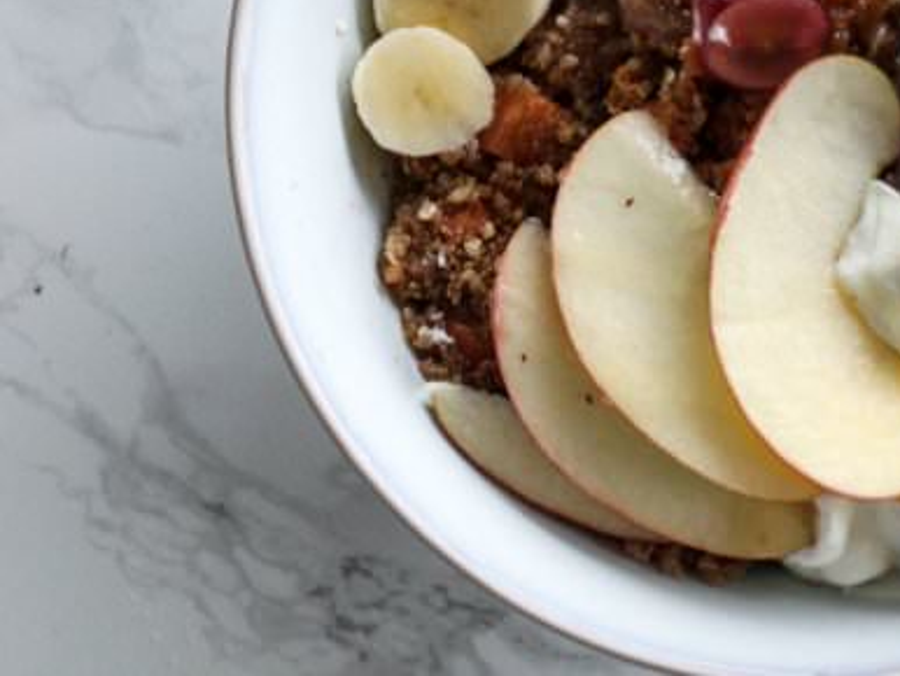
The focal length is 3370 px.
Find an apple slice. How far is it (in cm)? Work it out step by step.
Pixel: (800, 299)
Endpoints: (796, 75), (847, 495)
Size in pixels = √((847 − 796)² + (495 − 75)²) = 423 px
Actual size ≈ 6.2 cm
Depth = focal length × actual size ÷ size in pixels = 3370 × 6.2 ÷ 423 = 49.4 cm
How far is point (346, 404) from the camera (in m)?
0.491
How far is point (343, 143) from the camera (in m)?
0.518
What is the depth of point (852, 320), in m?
0.498
